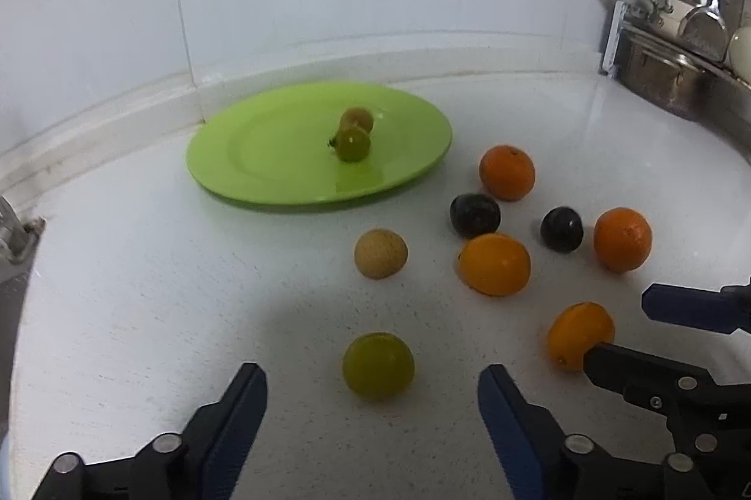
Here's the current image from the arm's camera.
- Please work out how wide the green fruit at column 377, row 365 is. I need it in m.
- Probably around 0.029 m.
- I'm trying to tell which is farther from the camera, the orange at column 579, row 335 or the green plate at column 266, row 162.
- The green plate is the farther one.
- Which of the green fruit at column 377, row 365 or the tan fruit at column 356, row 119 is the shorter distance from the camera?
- Looks like the green fruit.
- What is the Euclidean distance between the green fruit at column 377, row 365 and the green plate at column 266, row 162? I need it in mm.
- About 201 mm apart.
